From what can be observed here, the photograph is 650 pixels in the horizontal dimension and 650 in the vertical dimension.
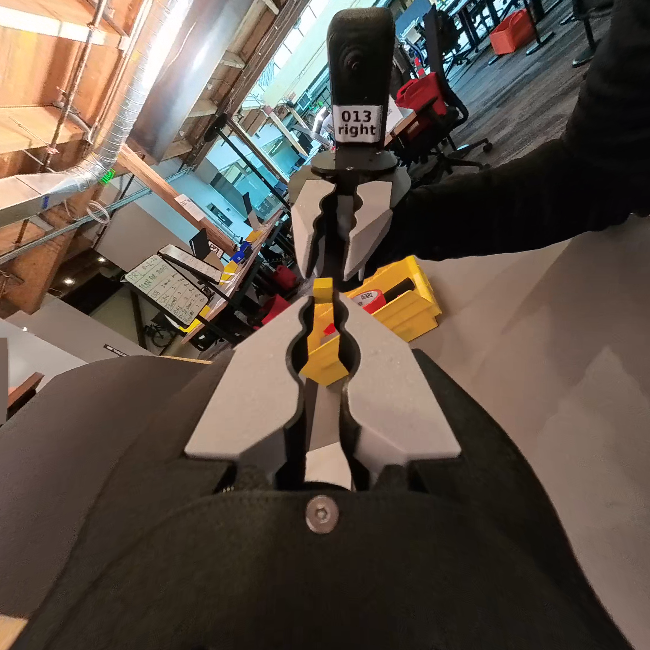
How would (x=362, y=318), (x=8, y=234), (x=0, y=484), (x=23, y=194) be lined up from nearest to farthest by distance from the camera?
(x=362, y=318)
(x=0, y=484)
(x=23, y=194)
(x=8, y=234)

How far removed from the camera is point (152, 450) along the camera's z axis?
63mm

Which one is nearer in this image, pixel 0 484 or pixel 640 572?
pixel 640 572

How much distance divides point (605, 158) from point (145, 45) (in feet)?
13.788

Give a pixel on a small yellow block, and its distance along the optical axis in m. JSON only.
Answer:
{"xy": [323, 287], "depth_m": 0.141}

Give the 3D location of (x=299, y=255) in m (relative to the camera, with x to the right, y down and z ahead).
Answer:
(-0.016, -0.042, 0.166)

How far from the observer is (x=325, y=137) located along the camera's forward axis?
316.0cm

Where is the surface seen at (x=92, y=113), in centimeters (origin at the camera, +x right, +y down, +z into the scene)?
(-303.1, -275.2, 355.6)

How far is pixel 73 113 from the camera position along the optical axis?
340.7cm

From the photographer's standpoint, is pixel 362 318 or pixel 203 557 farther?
pixel 362 318

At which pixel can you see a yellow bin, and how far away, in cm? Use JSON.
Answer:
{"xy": [418, 309], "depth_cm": 44.0}

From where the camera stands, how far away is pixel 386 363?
0.290ft

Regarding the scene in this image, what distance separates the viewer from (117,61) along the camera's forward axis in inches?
125.17

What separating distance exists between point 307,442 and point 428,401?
49.3 cm

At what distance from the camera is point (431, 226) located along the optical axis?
29.6 cm

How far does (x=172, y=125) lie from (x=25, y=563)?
4954 millimetres

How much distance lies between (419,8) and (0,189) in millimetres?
5969

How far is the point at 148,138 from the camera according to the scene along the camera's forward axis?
12.893ft

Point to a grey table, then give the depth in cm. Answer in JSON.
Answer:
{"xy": [527, 351], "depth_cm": 33.9}

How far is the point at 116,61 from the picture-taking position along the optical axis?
3.184 m
